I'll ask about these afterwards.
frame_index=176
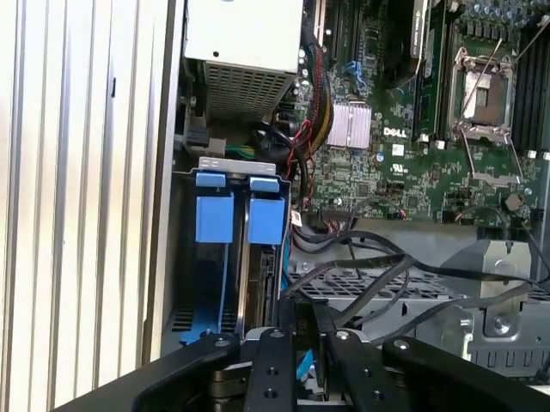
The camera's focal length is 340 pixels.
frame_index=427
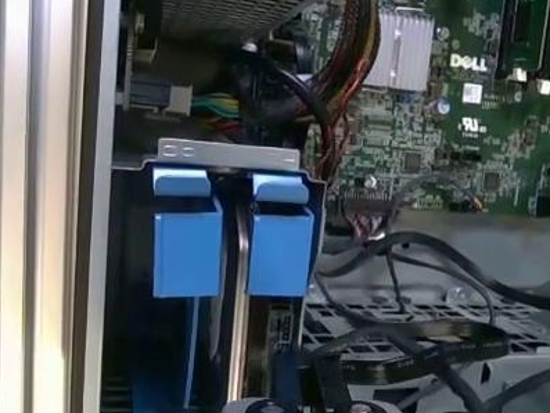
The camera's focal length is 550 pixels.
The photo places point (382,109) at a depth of 32.2 cm.
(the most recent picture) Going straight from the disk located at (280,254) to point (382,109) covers 17.6 cm.
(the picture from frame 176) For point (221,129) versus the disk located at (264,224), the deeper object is point (221,129).
